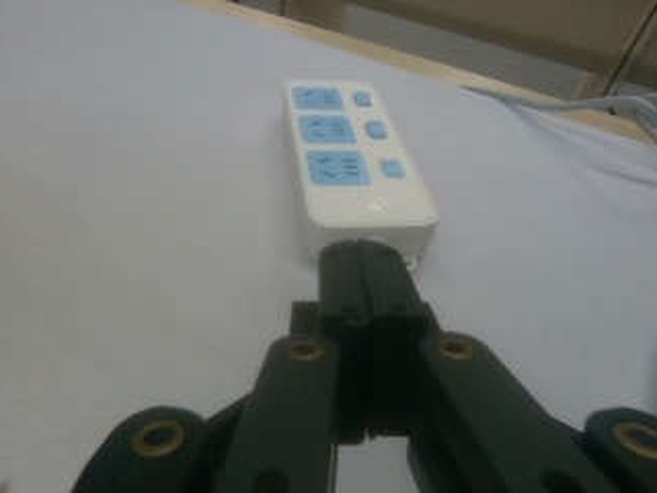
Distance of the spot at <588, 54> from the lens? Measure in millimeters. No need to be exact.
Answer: 1406
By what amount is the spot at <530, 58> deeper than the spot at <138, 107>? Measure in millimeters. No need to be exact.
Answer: 1237
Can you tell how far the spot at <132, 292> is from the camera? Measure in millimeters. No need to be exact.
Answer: 214
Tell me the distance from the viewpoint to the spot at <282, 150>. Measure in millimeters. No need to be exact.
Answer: 316
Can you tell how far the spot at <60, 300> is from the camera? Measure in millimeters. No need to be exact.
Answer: 205
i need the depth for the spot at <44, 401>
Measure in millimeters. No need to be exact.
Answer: 172
